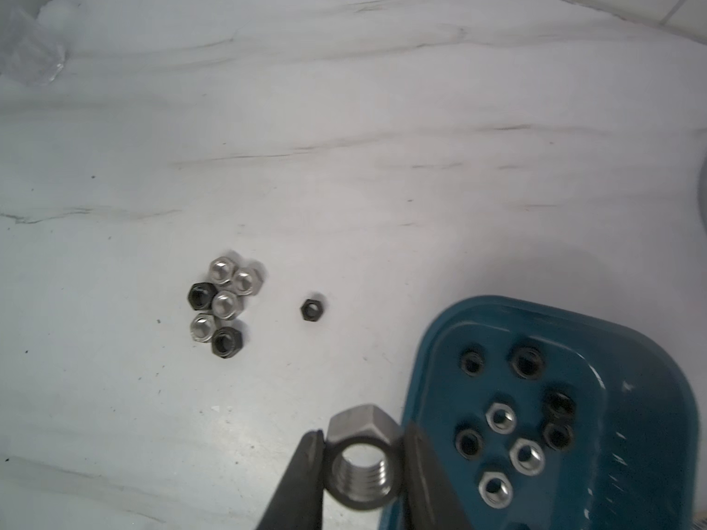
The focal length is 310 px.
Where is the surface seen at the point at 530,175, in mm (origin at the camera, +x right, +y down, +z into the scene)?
(158, -74, 271)

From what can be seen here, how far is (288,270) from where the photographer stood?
0.958 ft

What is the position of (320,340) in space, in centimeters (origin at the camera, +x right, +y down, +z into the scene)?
(-2.8, 6.2, 27.7)

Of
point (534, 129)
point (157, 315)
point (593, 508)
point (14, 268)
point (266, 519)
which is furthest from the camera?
point (14, 268)

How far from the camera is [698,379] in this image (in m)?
0.223

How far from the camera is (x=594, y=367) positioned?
0.233 metres

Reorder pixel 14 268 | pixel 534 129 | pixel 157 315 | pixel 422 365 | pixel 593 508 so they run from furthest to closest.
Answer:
pixel 14 268, pixel 157 315, pixel 534 129, pixel 593 508, pixel 422 365

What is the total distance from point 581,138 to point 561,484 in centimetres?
26.6

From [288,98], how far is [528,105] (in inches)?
9.15

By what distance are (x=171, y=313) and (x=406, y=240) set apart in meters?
0.230

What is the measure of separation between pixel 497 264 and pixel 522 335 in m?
0.058

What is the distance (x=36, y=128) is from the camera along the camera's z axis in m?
0.367

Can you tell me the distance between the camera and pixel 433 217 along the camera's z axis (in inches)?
10.96

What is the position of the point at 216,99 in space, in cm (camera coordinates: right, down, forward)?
(-14.3, -16.1, 33.6)

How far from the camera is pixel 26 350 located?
0.322 meters

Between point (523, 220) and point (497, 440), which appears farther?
point (523, 220)

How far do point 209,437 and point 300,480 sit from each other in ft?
0.837

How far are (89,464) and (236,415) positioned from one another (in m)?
0.145

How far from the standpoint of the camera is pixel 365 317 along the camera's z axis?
0.273 meters

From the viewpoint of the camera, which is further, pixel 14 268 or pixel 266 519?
pixel 14 268

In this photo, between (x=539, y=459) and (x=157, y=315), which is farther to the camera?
(x=157, y=315)

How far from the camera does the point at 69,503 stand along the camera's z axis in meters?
0.289

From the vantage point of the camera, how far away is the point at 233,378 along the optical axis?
0.931 feet
